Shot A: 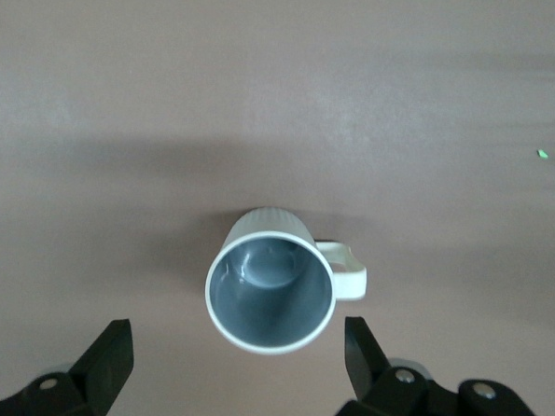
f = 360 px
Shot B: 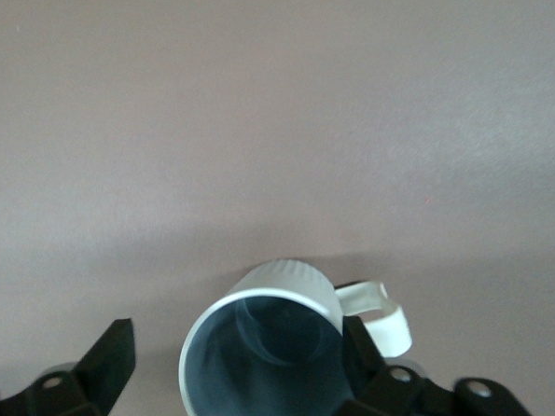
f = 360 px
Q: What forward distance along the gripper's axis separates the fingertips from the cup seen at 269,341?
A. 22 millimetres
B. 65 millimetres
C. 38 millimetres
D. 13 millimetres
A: B
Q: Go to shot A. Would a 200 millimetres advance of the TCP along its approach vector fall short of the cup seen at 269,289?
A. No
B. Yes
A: A
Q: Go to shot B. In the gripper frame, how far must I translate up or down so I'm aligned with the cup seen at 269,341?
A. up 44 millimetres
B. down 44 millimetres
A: B
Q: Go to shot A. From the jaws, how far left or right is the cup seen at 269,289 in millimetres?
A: Right 18 millimetres
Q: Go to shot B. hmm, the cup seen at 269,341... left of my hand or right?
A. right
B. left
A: A
